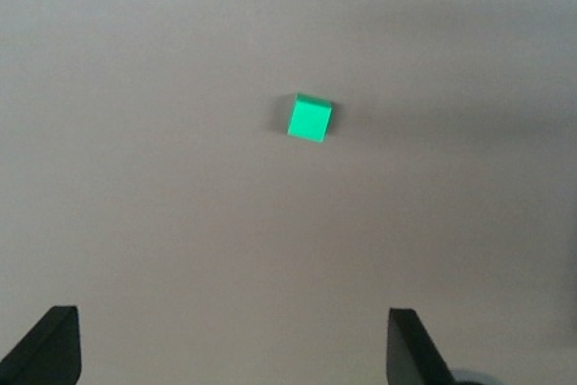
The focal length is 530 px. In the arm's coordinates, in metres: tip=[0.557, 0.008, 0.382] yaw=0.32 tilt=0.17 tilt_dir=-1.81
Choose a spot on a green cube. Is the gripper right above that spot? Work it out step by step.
Green cube: pixel (311, 114)
Where the gripper would land: (290, 124)
Error right in the image ≈ 0.020 m
Error up in the image ≈ 0.010 m
Image right, in the arm's axes = (cos(yaw), sin(yaw)) = (cos(0.32), sin(0.32)) = (0.949, 0.315)
Image up, in the arm's axes = (-sin(yaw), cos(yaw)) = (-0.315, 0.949)
Move = error right × image right + error up × image up = 0.020 × (0.949, 0.315) + 0.010 × (-0.315, 0.949) = (0.016, 0.016) m
Goal = tip + move = (0.557, 0.008) + (0.016, 0.016) = (0.573, 0.024) m
Length of the move = √(0.016² + 0.016²) = 0.023 m
Lined up (within 0.02 m)? 0.023 ≥ 0.02, so no
